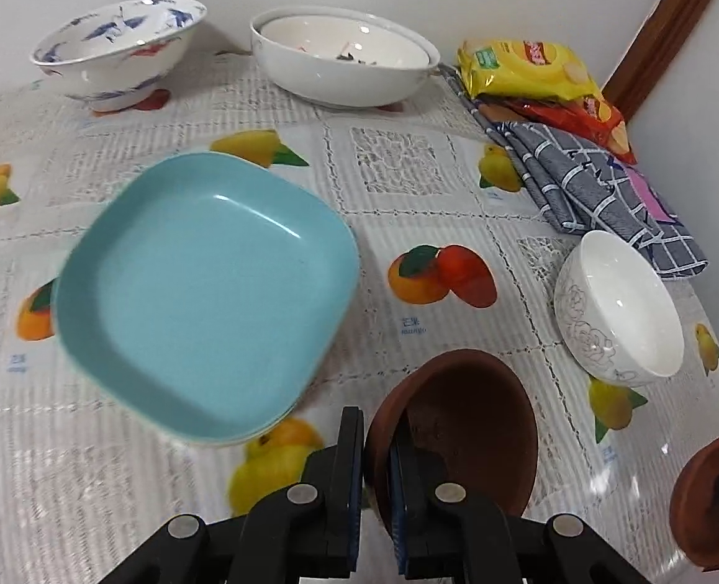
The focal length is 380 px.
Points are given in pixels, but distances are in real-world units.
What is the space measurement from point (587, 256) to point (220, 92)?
0.361 meters

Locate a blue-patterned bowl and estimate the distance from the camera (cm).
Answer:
[120, 49], 21.1 cm

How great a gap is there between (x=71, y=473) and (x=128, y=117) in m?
0.300

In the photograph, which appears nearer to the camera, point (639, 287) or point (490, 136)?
point (639, 287)

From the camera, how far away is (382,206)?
285mm

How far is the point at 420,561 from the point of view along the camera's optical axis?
5.8 cm

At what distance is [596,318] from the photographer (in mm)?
203

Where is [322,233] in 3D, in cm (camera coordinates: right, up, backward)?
(-2.0, 3.2, -20.7)

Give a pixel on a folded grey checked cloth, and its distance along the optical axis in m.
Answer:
(595, 189), 0.291 m

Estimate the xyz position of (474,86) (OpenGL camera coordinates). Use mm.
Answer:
(136, 254, -405)

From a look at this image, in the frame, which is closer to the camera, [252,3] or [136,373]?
[136,373]

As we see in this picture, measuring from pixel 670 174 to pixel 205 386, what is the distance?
743 mm

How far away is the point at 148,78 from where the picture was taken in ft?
0.876

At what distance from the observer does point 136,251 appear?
189 mm

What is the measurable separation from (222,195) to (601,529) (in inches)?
12.83

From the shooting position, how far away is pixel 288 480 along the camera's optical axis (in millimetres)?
168

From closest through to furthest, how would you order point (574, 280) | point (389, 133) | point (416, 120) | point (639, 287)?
point (574, 280) < point (639, 287) < point (389, 133) < point (416, 120)

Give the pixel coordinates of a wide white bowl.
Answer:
(344, 56)

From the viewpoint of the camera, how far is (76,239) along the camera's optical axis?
0.676ft

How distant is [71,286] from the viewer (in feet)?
0.509

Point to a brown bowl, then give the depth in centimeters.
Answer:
(464, 431), 12.8 centimeters
